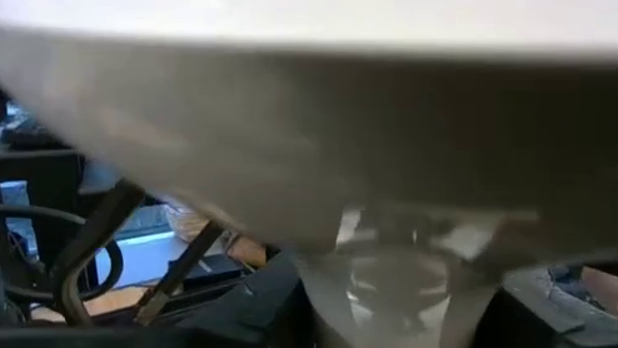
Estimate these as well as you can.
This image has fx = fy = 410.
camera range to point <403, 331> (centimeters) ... 6.7
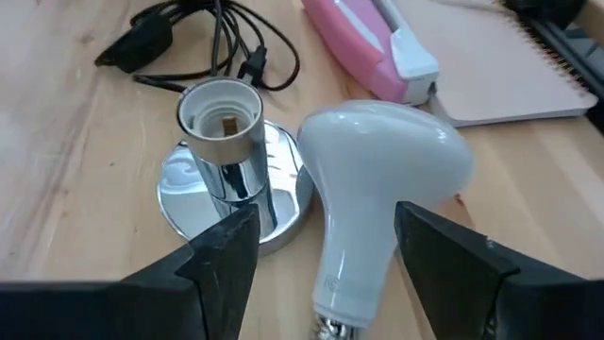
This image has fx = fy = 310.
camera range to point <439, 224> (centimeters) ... 8.6
